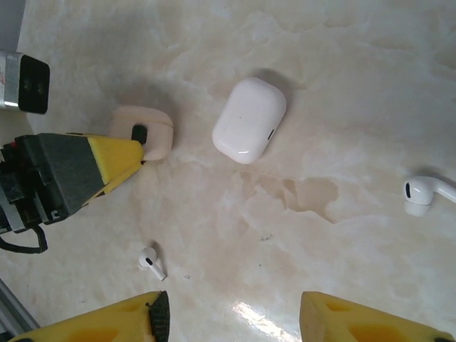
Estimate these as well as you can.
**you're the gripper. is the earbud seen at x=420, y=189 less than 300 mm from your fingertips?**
yes

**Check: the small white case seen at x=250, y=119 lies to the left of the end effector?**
no

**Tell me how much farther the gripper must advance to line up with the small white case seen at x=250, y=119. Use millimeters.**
148

